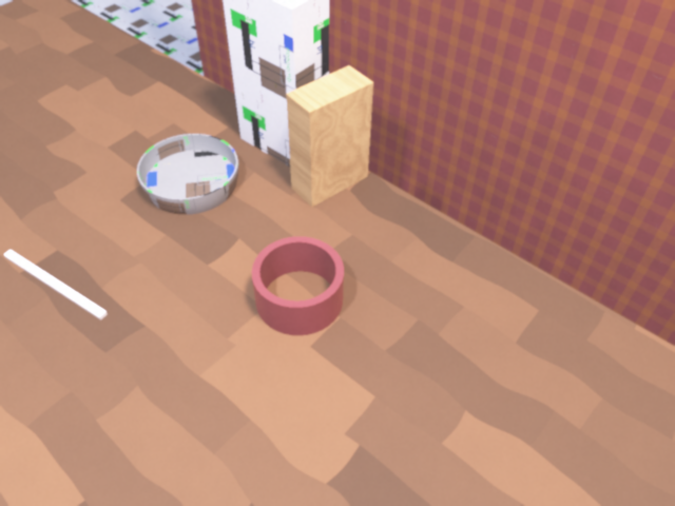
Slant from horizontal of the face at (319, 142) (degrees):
90 deg
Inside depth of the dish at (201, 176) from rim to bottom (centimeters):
2.3 centimetres
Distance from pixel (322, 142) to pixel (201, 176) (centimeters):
17.6 centimetres
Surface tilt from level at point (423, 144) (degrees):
90 deg
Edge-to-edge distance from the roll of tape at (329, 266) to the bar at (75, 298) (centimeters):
15.2 centimetres
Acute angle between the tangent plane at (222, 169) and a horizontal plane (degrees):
0 deg
